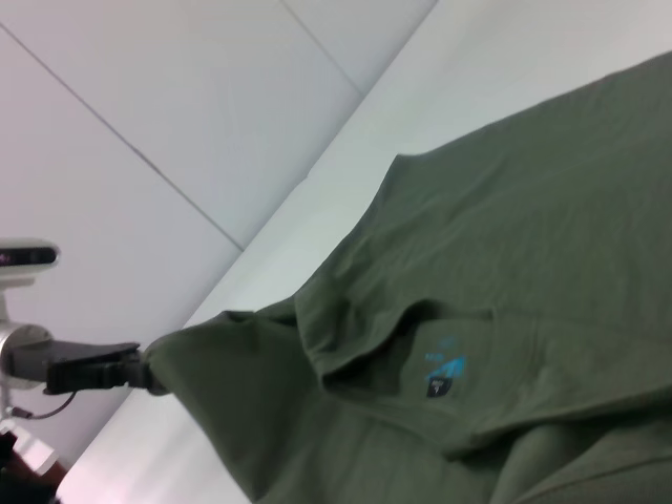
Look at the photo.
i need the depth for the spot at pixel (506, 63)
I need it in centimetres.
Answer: about 73.7 cm
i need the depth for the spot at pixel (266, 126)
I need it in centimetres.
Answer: about 109.5 cm
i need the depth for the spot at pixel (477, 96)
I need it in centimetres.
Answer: about 72.9 cm
